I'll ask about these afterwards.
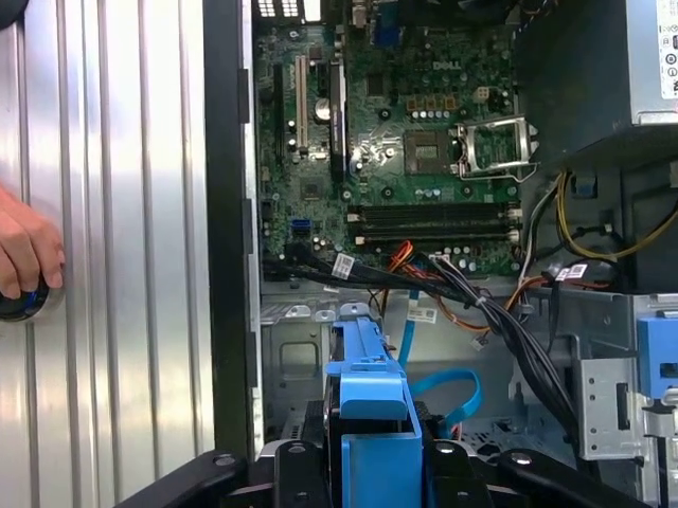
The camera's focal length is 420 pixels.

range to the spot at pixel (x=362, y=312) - 9.8 inches
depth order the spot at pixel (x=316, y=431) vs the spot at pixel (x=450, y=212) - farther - the spot at pixel (x=450, y=212)
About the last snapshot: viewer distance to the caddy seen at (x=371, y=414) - 4.5 inches
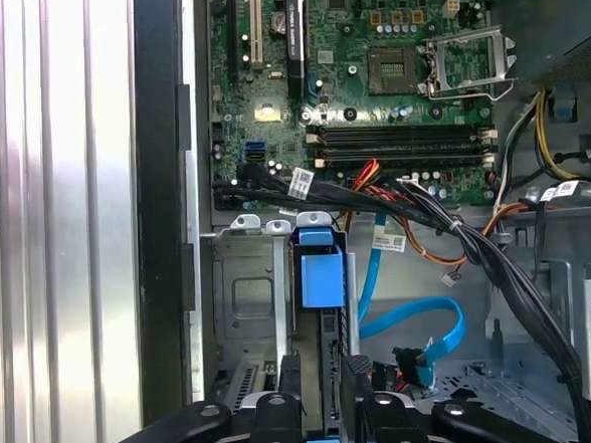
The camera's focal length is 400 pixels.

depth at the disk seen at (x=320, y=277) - 7.9 inches
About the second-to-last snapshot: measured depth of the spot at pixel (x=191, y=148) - 16.3 inches
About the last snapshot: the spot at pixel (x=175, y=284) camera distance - 7.2 inches
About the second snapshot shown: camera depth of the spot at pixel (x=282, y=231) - 7.9 inches
